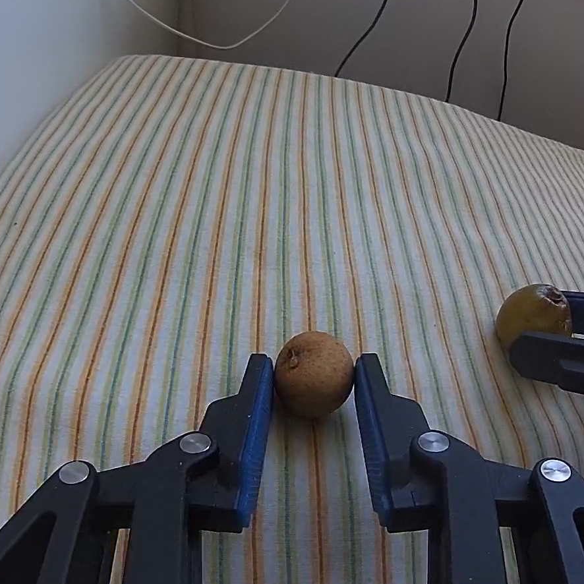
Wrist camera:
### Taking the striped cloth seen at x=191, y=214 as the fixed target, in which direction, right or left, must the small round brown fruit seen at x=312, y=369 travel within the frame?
Left.

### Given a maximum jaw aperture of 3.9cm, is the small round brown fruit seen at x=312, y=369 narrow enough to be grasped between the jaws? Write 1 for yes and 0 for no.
1

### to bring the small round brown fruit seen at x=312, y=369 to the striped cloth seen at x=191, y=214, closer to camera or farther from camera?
Farther.

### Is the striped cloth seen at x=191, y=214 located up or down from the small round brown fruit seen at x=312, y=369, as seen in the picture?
Up.

